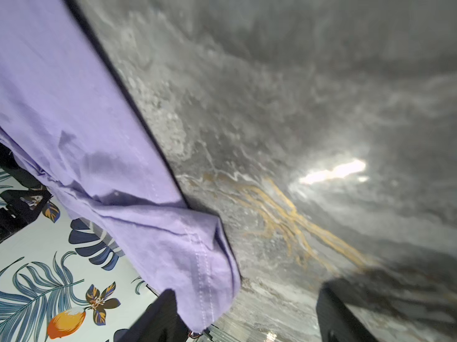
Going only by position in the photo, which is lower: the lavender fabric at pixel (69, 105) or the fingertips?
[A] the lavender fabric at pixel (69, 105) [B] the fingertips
B
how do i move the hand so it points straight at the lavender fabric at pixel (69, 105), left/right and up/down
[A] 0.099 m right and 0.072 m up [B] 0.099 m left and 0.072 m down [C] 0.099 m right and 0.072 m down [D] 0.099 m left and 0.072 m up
D
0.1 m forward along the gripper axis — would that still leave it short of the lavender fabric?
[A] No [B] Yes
A
